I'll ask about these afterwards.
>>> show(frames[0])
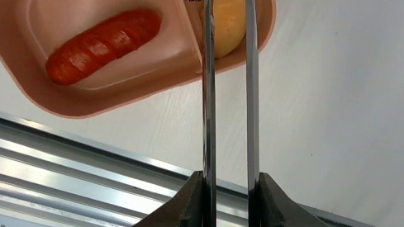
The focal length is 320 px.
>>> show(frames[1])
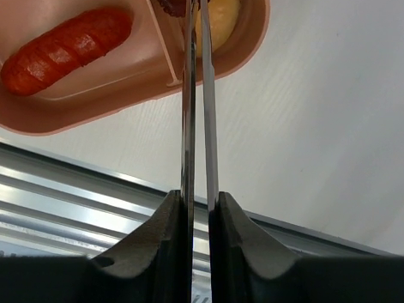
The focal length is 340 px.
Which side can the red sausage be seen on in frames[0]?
left
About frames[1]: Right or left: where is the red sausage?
left
